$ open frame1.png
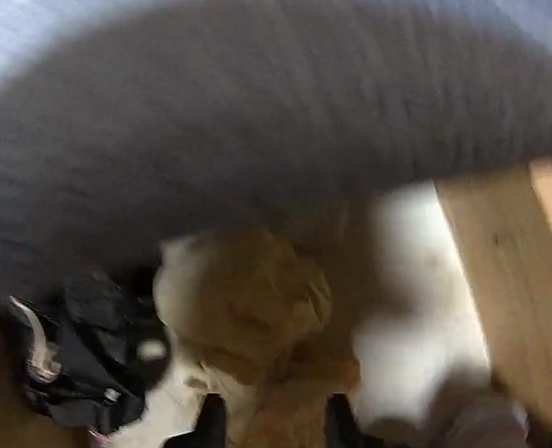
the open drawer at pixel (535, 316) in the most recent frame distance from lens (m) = 0.138
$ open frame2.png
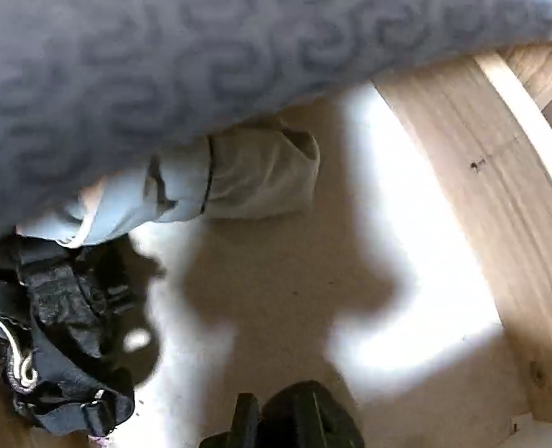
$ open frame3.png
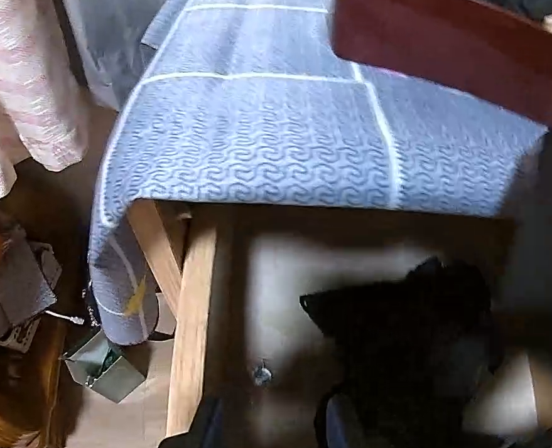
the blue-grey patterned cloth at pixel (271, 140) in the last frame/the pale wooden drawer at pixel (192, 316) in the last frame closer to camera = blue-grey patterned cloth
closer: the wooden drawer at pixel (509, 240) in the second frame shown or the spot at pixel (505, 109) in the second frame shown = spot at pixel (505, 109) in the second frame shown
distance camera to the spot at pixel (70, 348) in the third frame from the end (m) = 0.135
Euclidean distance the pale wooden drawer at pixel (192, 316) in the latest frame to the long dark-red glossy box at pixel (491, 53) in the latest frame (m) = 0.197
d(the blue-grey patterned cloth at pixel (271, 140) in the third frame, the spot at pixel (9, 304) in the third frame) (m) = 0.730
